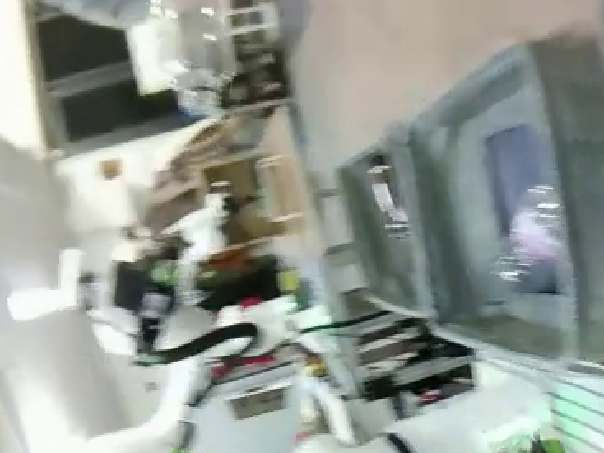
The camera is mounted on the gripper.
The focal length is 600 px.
Operator: Camera-to-point at (492, 81) range?
Robot: 45 cm
Operator: Next: depth of the point at (61, 363) minus depth of the point at (514, 322).
Robot: 355 cm
Operator: How far is the point at (61, 363) located from the point at (2, 185)?
Robot: 137 cm
Operator: Is the point at (56, 86) farther from the camera than the point at (382, 165), or is it the other way around?
Robot: the point at (56, 86)
